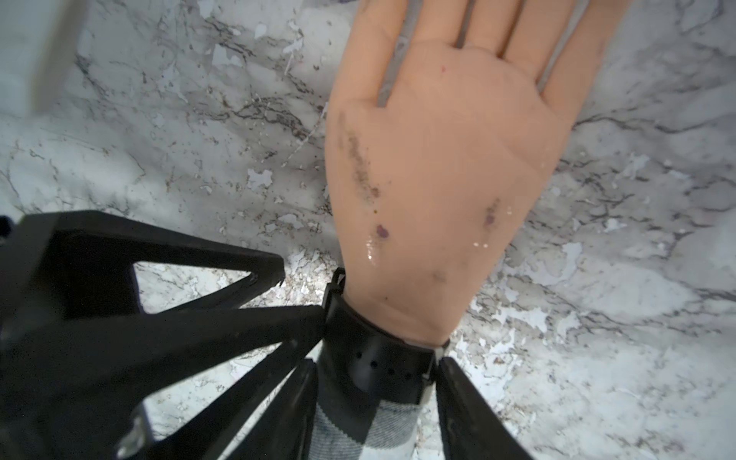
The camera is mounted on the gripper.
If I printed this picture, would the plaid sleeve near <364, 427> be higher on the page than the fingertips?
no
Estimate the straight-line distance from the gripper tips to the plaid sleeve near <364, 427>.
2.1 centimetres
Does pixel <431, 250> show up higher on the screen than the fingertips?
yes
